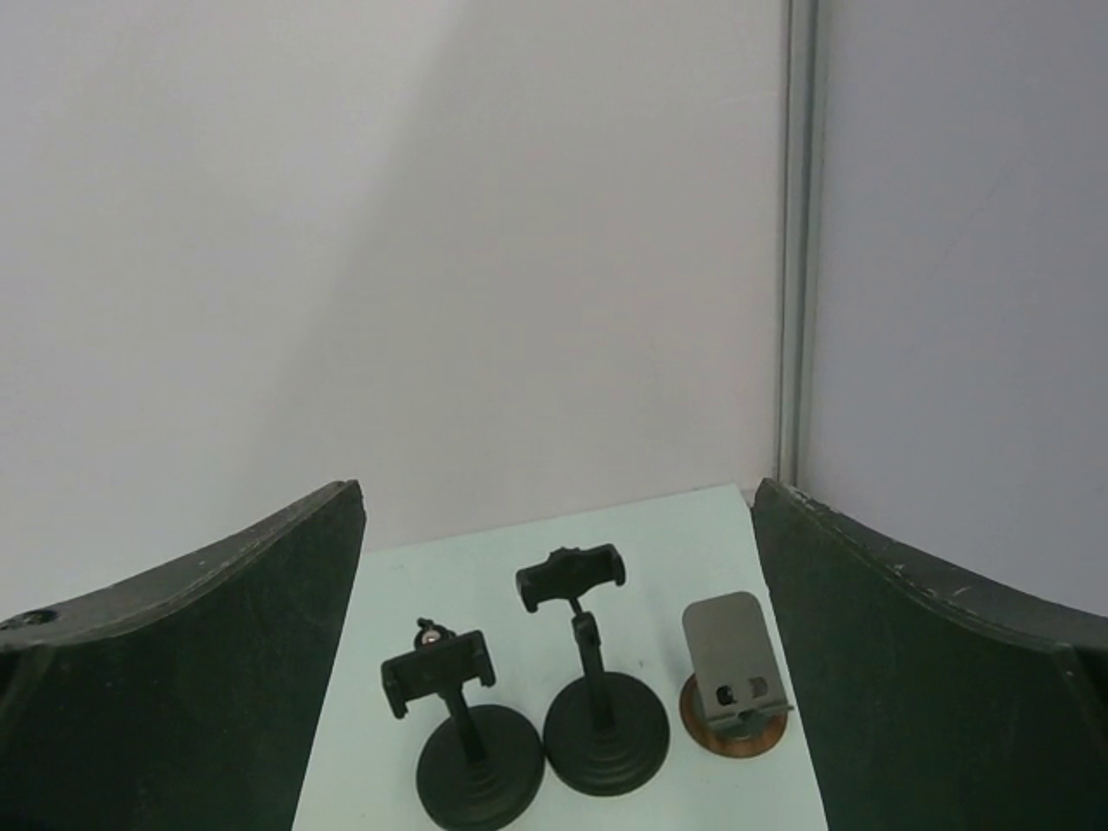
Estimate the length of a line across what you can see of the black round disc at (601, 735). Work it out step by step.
Real size ≈ 10.7 cm
Opposite edges: (546, 748), (667, 721)
Size in the image = √((667 - 546)² + (748 - 721)²) = 124 px
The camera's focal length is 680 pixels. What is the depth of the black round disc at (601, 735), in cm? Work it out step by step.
Distance = focal length × real size / size in the image = 680 × 10.7 / 124 = 58.7 cm
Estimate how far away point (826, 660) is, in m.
0.110
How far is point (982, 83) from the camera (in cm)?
41.5
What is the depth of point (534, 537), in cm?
81.5
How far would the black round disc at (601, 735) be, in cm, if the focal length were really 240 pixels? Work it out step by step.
Distance = focal length × real size / size in the image = 240 × 10.7 / 124 = 20.7 cm
